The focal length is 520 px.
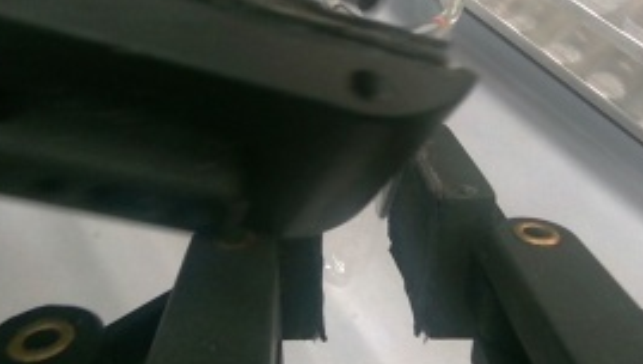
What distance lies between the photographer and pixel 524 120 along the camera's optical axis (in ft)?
0.647

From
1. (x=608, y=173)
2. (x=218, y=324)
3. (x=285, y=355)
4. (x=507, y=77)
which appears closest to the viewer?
(x=218, y=324)

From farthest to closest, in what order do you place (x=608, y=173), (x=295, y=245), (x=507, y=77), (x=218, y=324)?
(x=507, y=77), (x=608, y=173), (x=295, y=245), (x=218, y=324)

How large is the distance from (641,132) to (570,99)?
0.028 m

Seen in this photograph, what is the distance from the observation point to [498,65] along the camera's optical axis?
0.209 meters

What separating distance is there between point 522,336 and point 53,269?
0.168m

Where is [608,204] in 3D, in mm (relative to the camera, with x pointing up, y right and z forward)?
(-8, 100, 181)

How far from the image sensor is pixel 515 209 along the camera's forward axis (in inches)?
7.17

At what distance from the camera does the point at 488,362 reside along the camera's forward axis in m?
0.077

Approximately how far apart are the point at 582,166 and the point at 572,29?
4.9cm

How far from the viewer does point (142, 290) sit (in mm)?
177

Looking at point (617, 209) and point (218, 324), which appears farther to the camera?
point (617, 209)

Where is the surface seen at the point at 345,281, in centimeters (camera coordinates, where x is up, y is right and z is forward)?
(-3.3, 0.8, 17.5)

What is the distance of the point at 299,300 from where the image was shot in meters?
0.083

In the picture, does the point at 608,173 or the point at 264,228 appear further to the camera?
the point at 608,173

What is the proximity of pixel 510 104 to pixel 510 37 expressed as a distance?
27mm

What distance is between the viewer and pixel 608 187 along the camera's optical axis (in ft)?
0.602

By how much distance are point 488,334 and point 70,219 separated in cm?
16.2

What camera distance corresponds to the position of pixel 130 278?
0.179 meters

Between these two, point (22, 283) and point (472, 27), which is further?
point (472, 27)

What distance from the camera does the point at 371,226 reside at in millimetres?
183

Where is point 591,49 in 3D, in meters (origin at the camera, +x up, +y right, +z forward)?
(0.047, 0.095, 0.180)

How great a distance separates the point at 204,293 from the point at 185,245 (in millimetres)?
124
